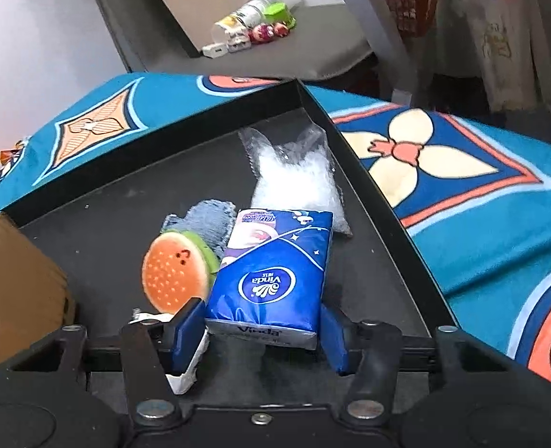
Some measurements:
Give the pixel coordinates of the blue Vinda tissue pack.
(275, 273)
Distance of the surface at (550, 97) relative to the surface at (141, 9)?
about 81.4 cm
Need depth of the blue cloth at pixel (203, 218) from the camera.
about 25.0 cm
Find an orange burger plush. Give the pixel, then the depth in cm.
(177, 270), 20.3 cm
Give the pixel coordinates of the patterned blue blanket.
(515, 211)
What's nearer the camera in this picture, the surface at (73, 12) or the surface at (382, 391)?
the surface at (382, 391)
